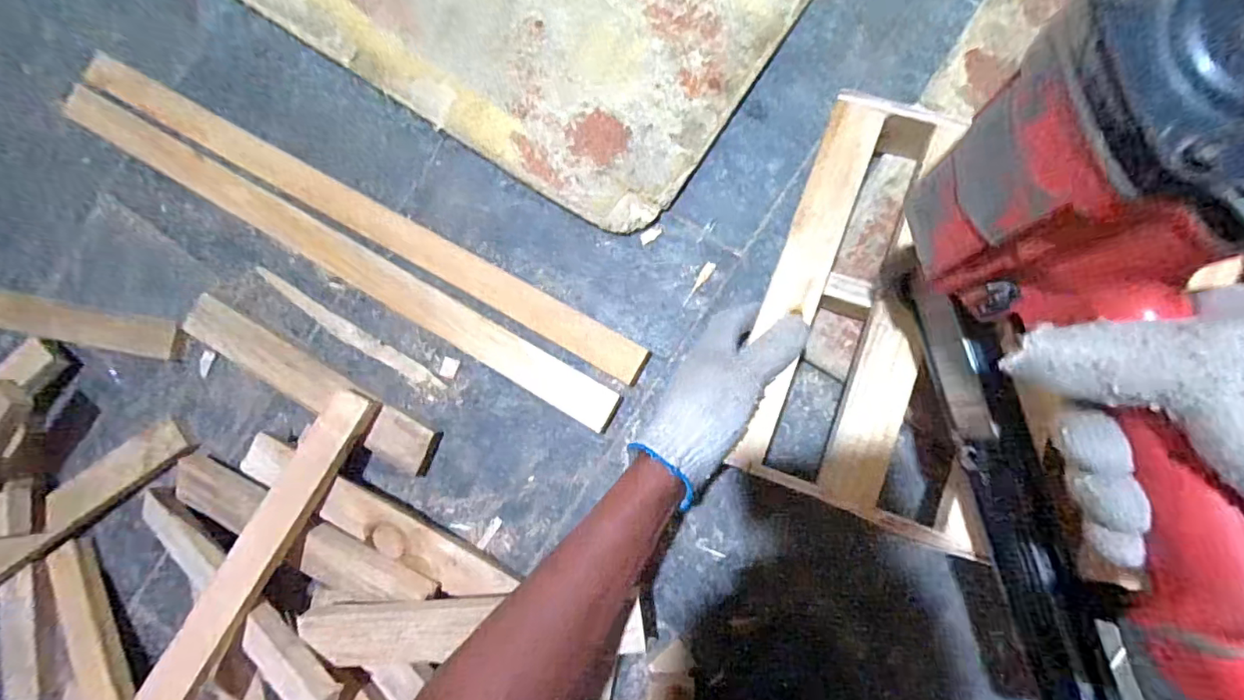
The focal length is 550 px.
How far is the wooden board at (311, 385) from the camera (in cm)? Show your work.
Edges: (190, 311), (431, 460)
Physical span ≈ 26.6 cm
Apparent span = √((431 - 190)² + (460 - 311)²) = 283 px
Depth = focal length × physical span / apparent span = 550 × 26.6 / 283 = 51.7 cm
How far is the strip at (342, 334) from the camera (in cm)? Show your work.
Edges: (256, 272), (445, 389)
Physical span ≈ 21.5 cm
Apparent span = √((445 - 256)² + (389 - 272)²) = 222 px
Depth = focal length × physical span / apparent span = 550 × 21.5 / 222 = 53.3 cm
